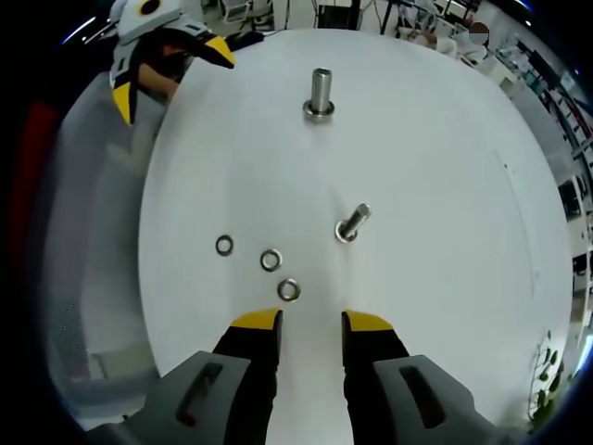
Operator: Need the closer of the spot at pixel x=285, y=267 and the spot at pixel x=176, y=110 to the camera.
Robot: The spot at pixel x=285, y=267 is the nearer one.
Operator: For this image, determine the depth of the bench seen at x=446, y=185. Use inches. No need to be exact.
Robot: 7 inches from the camera.
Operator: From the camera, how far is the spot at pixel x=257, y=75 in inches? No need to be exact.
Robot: Somewhere near 9 inches.
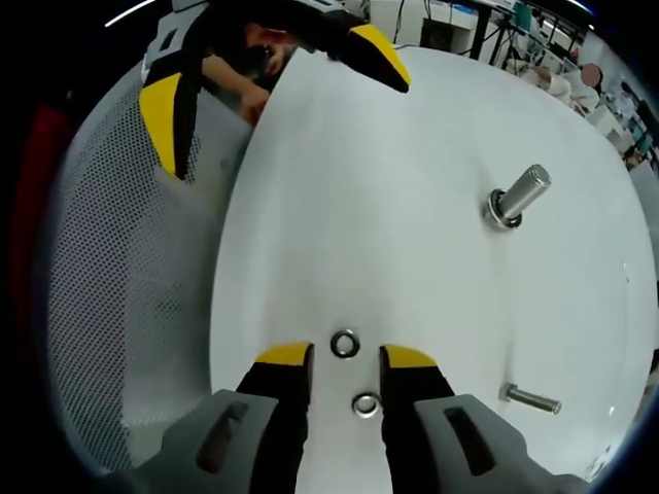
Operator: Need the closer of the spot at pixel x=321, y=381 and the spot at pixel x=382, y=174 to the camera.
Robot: The spot at pixel x=321, y=381 is the nearer one.
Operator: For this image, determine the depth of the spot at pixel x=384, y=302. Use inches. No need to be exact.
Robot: 5 inches from the camera.
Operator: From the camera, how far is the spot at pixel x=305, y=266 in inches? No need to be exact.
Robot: Somewhere near 6 inches.
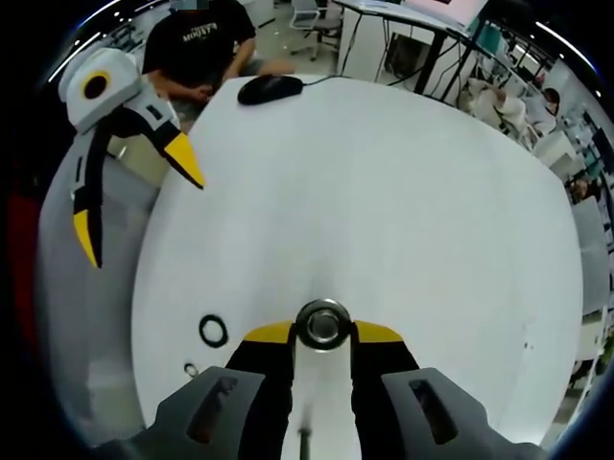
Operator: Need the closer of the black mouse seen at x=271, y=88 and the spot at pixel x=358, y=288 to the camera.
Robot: The spot at pixel x=358, y=288 is the nearer one.
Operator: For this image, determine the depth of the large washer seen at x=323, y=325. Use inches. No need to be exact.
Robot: 5 inches from the camera.
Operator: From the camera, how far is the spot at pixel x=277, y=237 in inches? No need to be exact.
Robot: Somewhere near 8 inches.
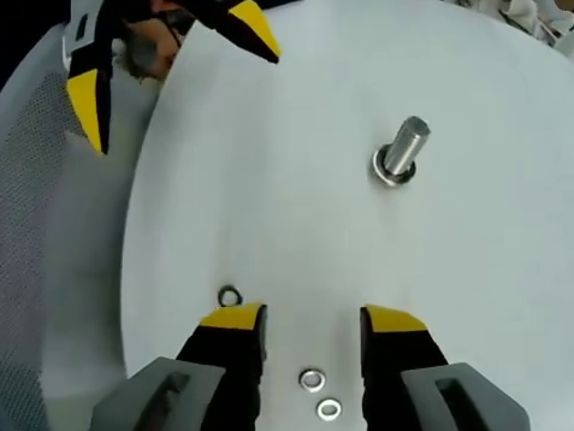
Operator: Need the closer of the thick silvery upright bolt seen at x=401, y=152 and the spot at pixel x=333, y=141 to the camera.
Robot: The thick silvery upright bolt seen at x=401, y=152 is the nearer one.
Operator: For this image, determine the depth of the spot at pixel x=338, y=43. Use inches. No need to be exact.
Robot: 10 inches from the camera.
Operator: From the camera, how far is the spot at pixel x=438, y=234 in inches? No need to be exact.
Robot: Somewhere near 7 inches.
